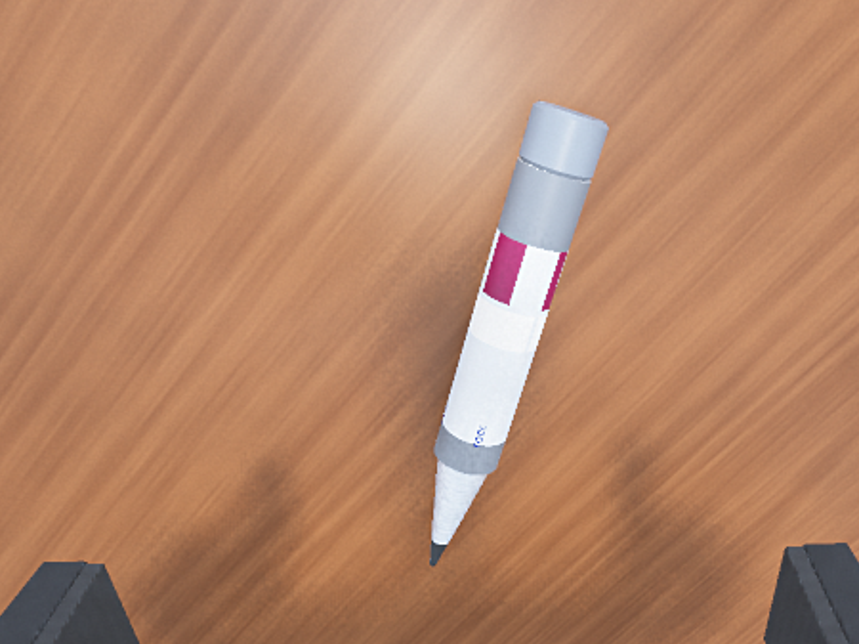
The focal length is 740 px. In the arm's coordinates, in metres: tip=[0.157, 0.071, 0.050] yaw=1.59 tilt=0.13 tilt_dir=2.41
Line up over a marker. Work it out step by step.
Marker: pixel (512, 304)
Going straight down, the gripper lands at: (442, 319)
Error right in the picture ~ 0.017 m
Error up in the picture ~ 0.009 m
Picture right, in the arm's axes = (cos(yaw), sin(yaw)) = (cos(1.59), sin(1.59)) = (-0.019, 1.000)
Picture up, in the arm's axes = (-sin(yaw), cos(yaw)) = (-1.000, -0.019)
Move = error right * picture right + error up * picture up = 0.017 * (-0.019, 1.000) + 0.009 * (-1.000, -0.019) = (-0.009, 0.017) m
Goal = tip + move = (0.157, 0.071) + (-0.009, 0.017) = (0.148, 0.088) m
Distance to move = sqrt((-0.009)**2 + 0.017**2) = 0.019 m
Lined up before the move (within 0.02 m)? 0.019 < 0.02, so yes
